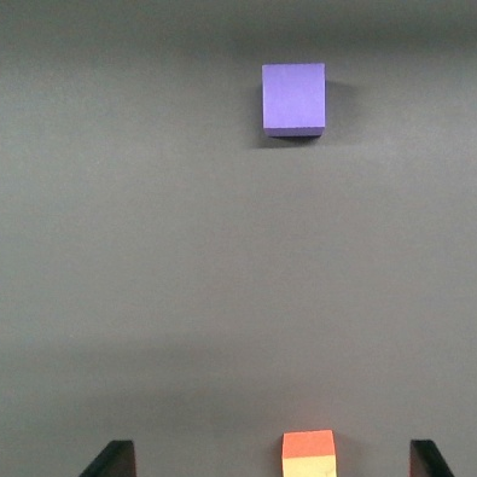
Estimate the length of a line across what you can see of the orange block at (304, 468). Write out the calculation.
Physical span ≈ 6.1 cm
Edges: (281, 470), (336, 467)
Span in pixels = √((336 - 281)² + (470 - 467)²) = 55 px
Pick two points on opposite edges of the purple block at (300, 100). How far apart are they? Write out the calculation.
Physical span ≈ 6.2 cm
Edges: (262, 100), (325, 100)
Span in pixels = 325 - 262 = 63 px
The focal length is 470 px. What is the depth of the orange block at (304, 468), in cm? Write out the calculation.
Distance = focal length · physical span / span in pixels = 470 · 6.1 / 55 = 52.1 cm
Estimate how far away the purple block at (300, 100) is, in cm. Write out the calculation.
Distance = focal length · physical span / span in pixels = 470 · 6.2 / 63 = 46.3 cm
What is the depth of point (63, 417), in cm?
58.3
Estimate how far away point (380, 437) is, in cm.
58.3
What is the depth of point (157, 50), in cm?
51.0
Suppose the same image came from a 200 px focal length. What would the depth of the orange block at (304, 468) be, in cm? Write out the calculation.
Distance = focal length · physical span / span in pixels = 200 · 6.1 / 55 = 22.2 cm
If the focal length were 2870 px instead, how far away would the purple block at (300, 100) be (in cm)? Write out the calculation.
Distance = focal length · physical span / span in pixels = 2870 · 6.2 / 63 = 282.4 cm
